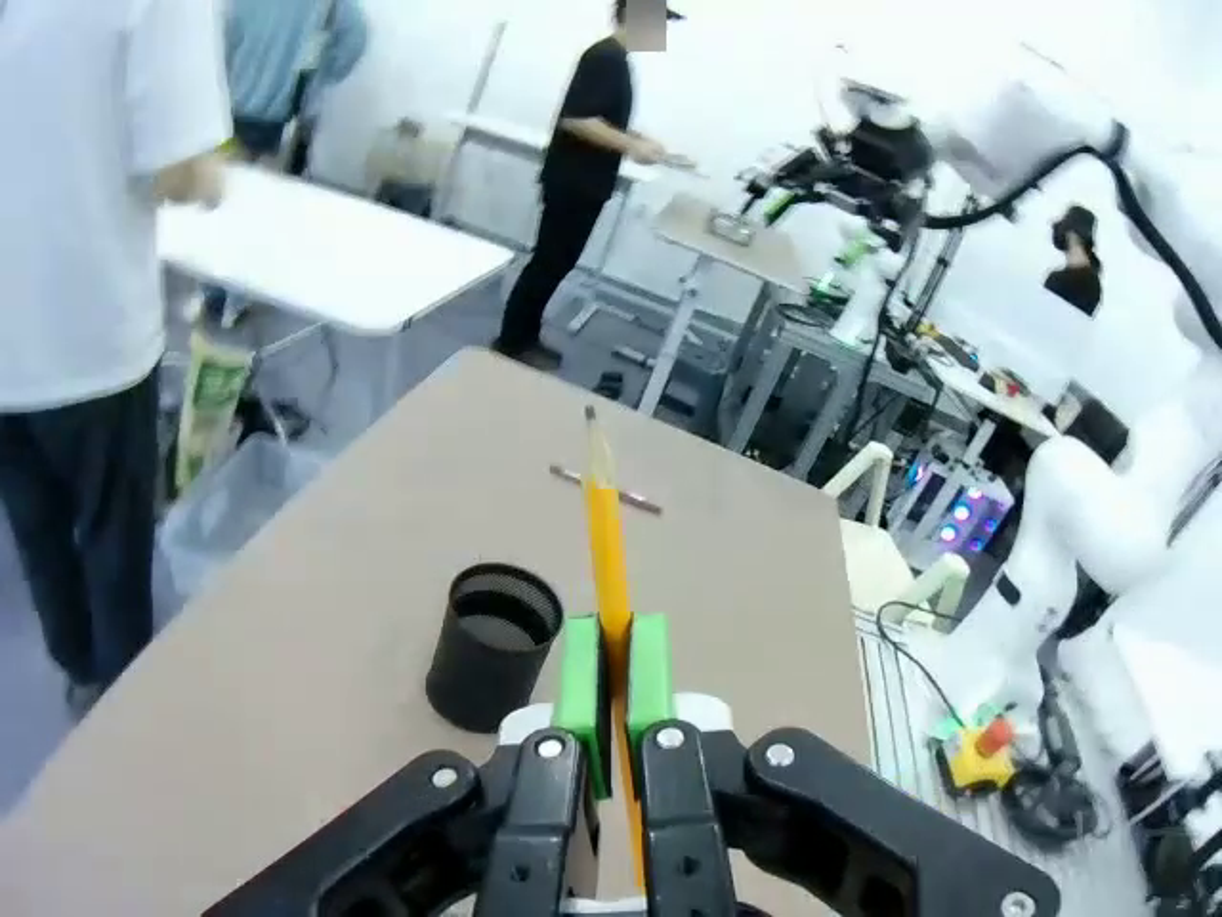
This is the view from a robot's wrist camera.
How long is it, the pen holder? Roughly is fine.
0.13 metres

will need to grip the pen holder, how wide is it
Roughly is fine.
0.07 metres

